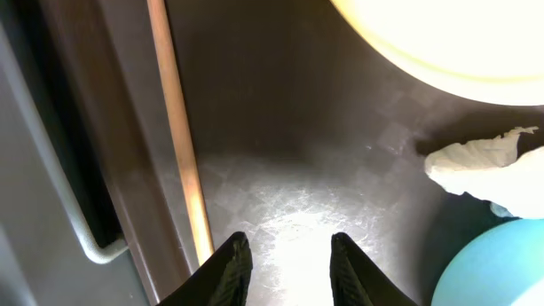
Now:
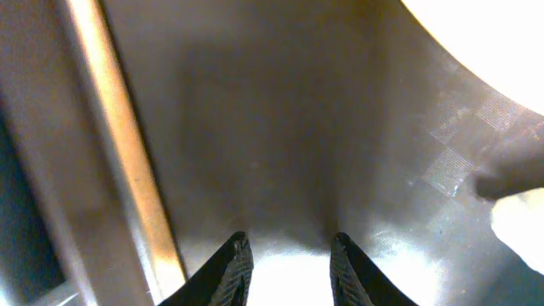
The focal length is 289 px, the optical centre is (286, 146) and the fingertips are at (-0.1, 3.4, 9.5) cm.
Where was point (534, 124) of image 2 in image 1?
[448, 100]
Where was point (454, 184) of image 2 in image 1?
[400, 146]
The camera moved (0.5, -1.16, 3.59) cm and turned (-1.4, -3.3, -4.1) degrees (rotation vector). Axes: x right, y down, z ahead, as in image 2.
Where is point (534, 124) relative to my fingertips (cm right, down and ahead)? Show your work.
Same point in image 1: (448, 100)
Lens distortion: small
Corrected for the turn = (448, 100) rotated by (1.4, 3.3, 4.1) degrees = (475, 104)
Parallax in x = 475 − 534 = -59 px
Pixels from centre = 475 − 286 = 189 px
Depth = (focal length × move right − pixels from centre × move ahead) ÷ parallax = (289 × 0.5 − 189 × 3.59) ÷ (-59) = (144.5 − 678.51) ÷ (-59) = -534.01 ÷ (-59) = 9.1 cm
Right of the camera = (x − centre x) × depth ÷ focal length = (534 − 286) × 9.1 ÷ 289 = 7.8 cm
Down from the camera = (y − centre y) × depth ÷ focal length = (124 − 146) × 9.1 ÷ 289 = -0.7 cm
From the fingertips = (right, down, depth) − fingertips = (7.8, -0.7, 9.1) − (-0.1, 3.4, 9.5) = (7.9, -4.1, -0.4) cm
Between the fingers? no
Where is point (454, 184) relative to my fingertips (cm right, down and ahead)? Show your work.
Same point in image 1: (400, 146)
Lens distortion: small
Corrected for the turn = (400, 146) rotated by (1.4, 3.3, 4.1) degrees = (420, 148)
Parallax in y = 148 − 184 = -36 px
Pixels from centre = 148 − 146 = 2 px
Depth = (focal length × move down − pixels from centre × move ahead) ÷ parallax = (289 × (-1.16) − 2 × 3.59) ÷ (-36) = (-335.24 − 7.18) ÷ (-36) = -342.42 ÷ (-36) = 9.5 cm
Right of the camera = (x − centre x) × depth ÷ focal length = (454 − 286) × 9.5 ÷ 289 = 5.5 cm
Down from the camera = (y − centre y) × depth ÷ focal length = (184 − 146) × 9.5 ÷ 289 = 1.2 cm
From the fingertips = (right, down, depth) − fingertips = (5.5, 1.2, 9.5) − (-0.1, 3.4, 9.5) = (5.6, -2.2, 0.0) cm
Between the fingers? no
